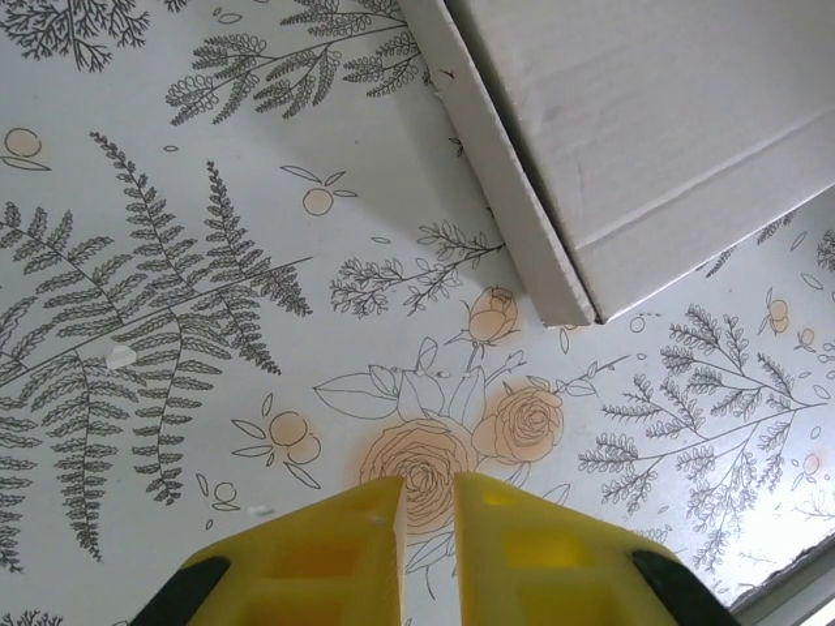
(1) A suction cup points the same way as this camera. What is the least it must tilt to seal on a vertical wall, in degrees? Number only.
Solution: 73
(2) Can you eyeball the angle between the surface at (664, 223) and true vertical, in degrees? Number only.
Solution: 88
